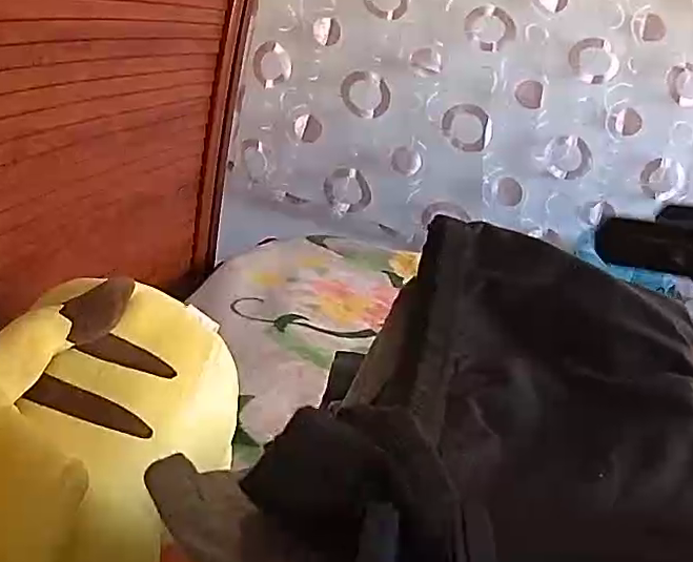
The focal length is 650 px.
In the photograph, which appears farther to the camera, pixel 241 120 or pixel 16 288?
pixel 241 120

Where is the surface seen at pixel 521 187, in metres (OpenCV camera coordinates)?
(0.519, -0.291, 1.911)

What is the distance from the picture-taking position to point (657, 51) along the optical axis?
5.538 ft

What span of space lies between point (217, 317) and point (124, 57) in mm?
377

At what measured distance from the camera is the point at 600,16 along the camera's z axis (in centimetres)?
170.0

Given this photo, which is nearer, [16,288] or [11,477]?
[11,477]

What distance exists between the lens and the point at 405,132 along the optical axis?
1942 mm

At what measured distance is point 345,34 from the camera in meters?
1.890

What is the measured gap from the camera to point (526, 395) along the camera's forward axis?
21.1cm

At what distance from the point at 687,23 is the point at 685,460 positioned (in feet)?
6.202

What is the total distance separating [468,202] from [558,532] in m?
1.860

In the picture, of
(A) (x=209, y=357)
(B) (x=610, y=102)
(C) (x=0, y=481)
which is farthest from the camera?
(B) (x=610, y=102)

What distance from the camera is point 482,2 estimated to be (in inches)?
69.71

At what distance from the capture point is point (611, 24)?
1701mm

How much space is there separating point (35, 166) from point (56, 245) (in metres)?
0.113

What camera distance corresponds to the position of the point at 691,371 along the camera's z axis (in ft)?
0.764

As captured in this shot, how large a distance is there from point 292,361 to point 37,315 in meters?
0.417

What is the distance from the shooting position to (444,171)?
6.400 feet

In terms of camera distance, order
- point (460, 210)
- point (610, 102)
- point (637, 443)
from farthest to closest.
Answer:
point (460, 210), point (610, 102), point (637, 443)

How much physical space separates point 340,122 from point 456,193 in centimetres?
42.1

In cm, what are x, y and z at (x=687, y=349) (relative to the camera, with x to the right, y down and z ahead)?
(14.1, 2.6, 24.3)

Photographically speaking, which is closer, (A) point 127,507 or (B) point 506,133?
(A) point 127,507

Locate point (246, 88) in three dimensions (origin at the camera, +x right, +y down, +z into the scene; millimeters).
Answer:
(-326, -616, 2008)
